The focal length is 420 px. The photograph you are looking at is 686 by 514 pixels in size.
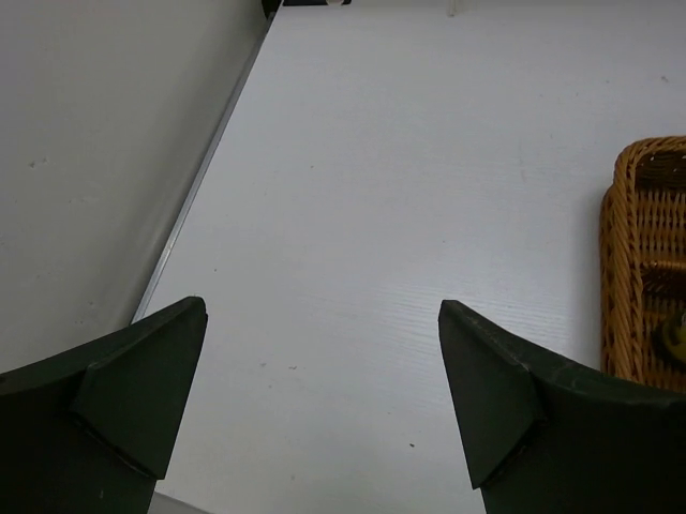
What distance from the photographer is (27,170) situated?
14.91 inches

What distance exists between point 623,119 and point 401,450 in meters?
0.410

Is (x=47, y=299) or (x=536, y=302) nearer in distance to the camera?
(x=536, y=302)

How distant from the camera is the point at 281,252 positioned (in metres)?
0.461

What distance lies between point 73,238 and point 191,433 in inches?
9.24

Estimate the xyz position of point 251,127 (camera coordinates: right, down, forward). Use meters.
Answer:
(-0.110, -0.175, 0.551)

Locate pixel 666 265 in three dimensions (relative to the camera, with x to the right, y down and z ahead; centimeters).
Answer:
(25.1, 0.3, 31.5)

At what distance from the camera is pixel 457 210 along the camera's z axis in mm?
439

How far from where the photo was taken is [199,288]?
0.464 m

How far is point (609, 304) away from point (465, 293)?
0.382 ft

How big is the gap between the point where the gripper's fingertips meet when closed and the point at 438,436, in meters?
0.261

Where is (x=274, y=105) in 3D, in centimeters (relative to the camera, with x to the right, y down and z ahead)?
(-8.0, -20.7, 55.9)

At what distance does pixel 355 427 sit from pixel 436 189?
25.7 cm

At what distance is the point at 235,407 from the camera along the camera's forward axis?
0.401m

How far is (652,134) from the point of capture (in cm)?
42.9

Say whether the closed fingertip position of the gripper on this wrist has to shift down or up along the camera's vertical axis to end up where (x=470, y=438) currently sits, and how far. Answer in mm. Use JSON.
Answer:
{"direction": "down", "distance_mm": 32}

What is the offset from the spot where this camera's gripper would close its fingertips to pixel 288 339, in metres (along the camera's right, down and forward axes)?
(-0.040, 0.062, 0.268)

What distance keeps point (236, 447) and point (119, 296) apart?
24.1cm

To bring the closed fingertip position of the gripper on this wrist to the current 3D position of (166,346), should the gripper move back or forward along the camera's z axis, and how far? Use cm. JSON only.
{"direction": "back", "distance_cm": 3.2}

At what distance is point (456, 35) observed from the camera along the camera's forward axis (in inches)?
21.37

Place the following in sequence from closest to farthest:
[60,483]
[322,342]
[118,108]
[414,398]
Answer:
[60,483] < [414,398] < [322,342] < [118,108]

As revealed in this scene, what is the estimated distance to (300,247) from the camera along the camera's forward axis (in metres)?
0.459

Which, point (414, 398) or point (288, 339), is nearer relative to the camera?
point (414, 398)

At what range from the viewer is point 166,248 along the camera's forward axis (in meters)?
0.503

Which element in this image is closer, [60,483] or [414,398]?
[60,483]

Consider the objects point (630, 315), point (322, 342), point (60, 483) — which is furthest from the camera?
point (322, 342)

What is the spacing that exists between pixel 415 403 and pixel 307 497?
12.2 centimetres
